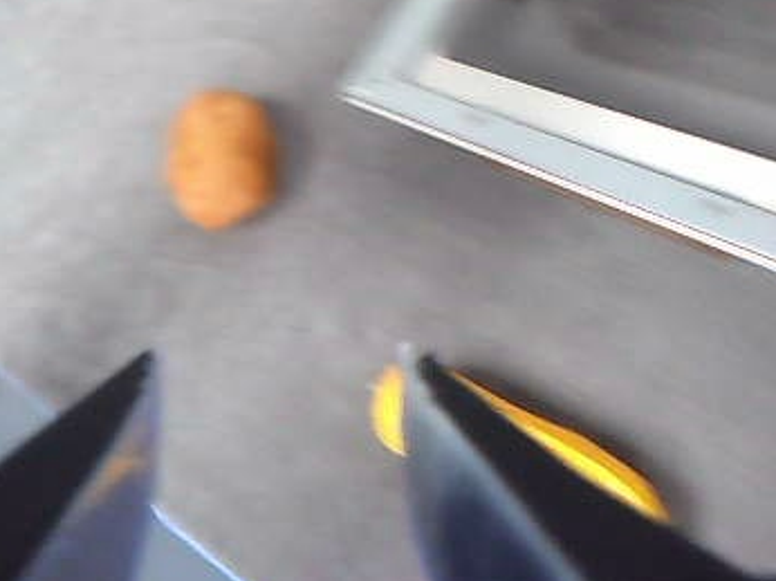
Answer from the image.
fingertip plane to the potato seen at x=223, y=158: 16 inches.
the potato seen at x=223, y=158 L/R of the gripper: Left.
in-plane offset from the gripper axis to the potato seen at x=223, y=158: Left by 2 inches, down by 5 inches.
